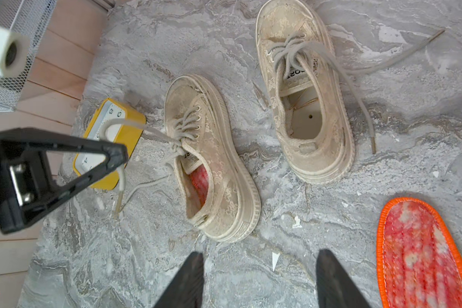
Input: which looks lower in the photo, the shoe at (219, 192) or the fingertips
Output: the fingertips
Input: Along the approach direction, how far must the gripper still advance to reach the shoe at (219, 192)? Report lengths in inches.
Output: 6.6
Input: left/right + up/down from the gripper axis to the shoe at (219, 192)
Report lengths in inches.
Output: left by 2.0 and down by 4.5
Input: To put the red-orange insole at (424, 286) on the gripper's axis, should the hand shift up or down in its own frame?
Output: down
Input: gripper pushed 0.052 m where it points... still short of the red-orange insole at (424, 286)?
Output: yes
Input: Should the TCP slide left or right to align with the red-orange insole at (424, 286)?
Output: right
